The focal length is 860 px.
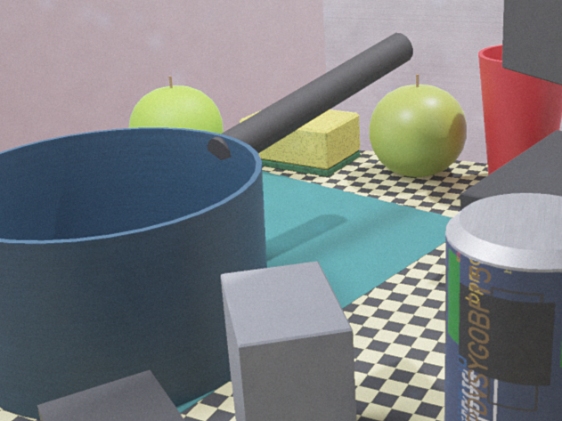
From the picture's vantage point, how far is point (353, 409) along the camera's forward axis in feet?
1.089

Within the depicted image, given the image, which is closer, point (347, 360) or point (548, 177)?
point (347, 360)

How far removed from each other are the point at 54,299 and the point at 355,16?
0.657 meters

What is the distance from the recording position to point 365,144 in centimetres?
101.3

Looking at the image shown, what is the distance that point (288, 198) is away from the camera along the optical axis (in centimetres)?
66.2

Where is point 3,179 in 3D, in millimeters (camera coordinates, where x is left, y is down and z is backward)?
(160, -18, -500)

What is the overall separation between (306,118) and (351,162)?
202mm

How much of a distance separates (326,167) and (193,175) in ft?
0.643

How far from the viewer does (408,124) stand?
0.648 meters

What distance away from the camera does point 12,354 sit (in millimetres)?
403

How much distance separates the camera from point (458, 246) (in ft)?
0.855

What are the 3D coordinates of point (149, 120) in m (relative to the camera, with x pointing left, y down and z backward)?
(0.105, -0.072, -0.690)

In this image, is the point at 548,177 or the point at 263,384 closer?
the point at 263,384

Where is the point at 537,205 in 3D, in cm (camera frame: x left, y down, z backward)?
(-8.3, -0.2, -27.7)

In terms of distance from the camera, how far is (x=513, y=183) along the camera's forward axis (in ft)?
1.711

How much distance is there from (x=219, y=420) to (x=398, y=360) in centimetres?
9.9

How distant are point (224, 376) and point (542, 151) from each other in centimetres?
27.5

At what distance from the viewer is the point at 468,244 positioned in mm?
258

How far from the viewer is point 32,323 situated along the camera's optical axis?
39.1 cm

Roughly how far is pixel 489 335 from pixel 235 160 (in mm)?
260
